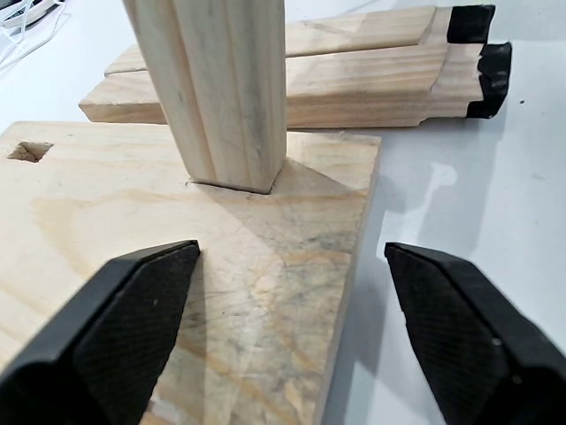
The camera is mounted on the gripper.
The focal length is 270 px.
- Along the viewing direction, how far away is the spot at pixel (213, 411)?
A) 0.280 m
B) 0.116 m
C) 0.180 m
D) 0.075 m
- D)
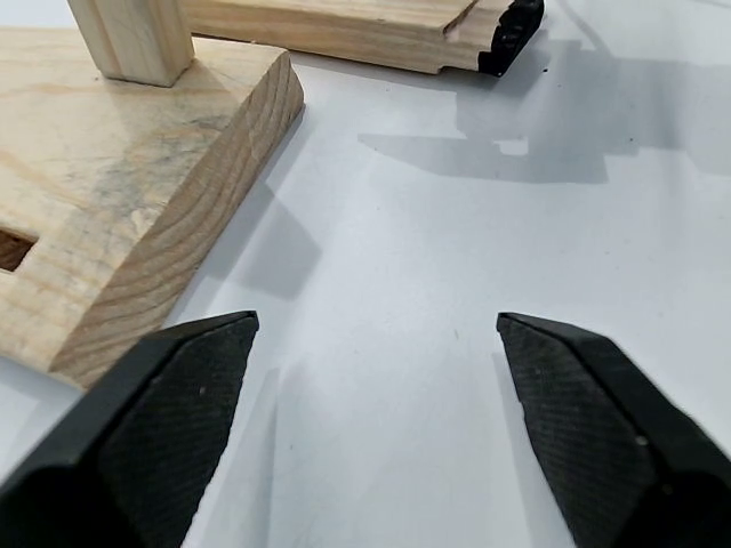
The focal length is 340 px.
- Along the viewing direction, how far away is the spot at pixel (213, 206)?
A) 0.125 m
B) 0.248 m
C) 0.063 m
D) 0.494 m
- A)
